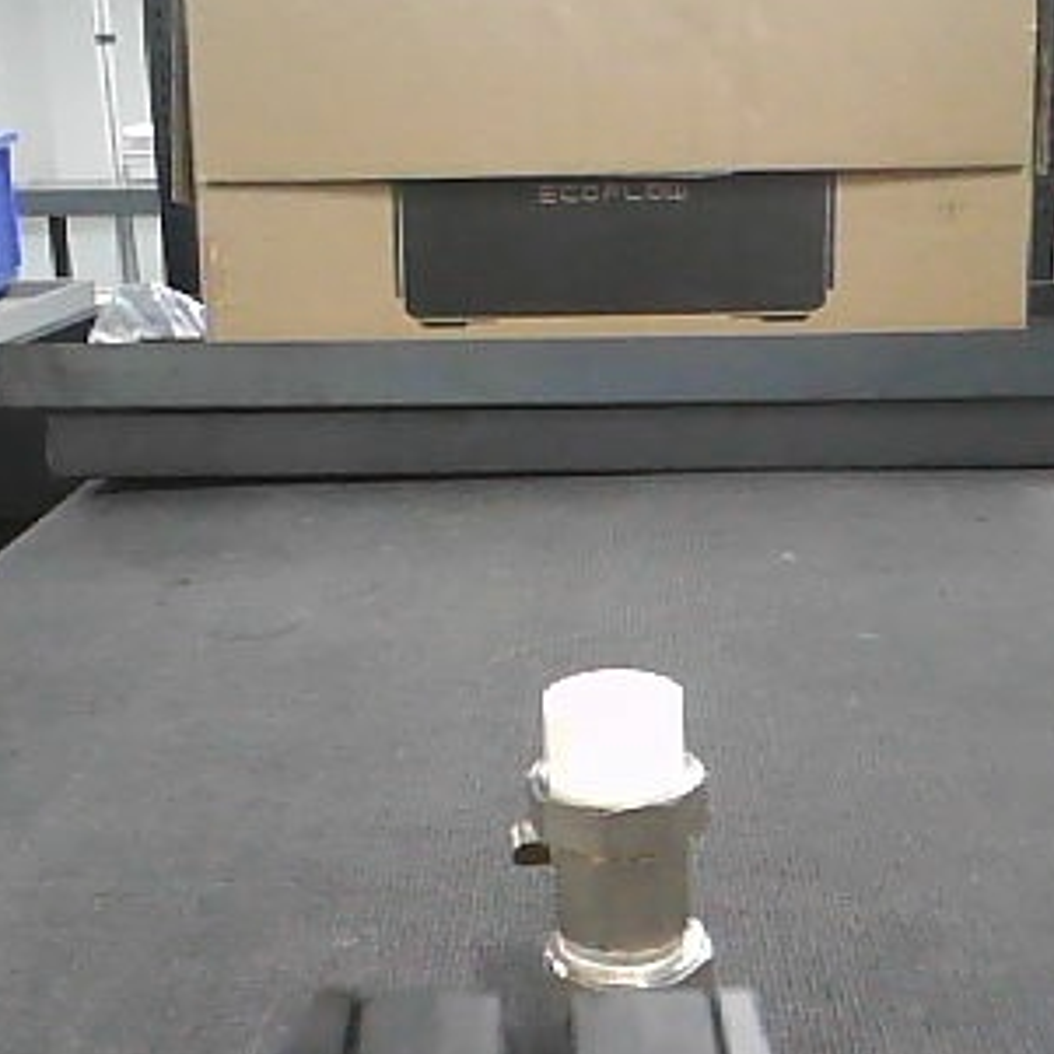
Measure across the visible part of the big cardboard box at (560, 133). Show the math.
Physical span ≈ 43.3 cm
Edges: (194, 143), (1031, 121)
Span in pixels = √((1031 - 194)² + (143 - 121)²) = 837 px
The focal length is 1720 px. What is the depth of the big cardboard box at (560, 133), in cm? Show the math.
Distance = focal length × physical span / span in pixels = 1720 × 43.3 / 837 = 89.0 cm
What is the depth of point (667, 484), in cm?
94.1
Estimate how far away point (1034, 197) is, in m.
1.006
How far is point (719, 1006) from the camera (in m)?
0.103
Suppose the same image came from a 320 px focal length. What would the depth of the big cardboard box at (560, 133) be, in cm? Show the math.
Distance = focal length × physical span / span in pixels = 320 × 43.3 / 837 = 16.6 cm
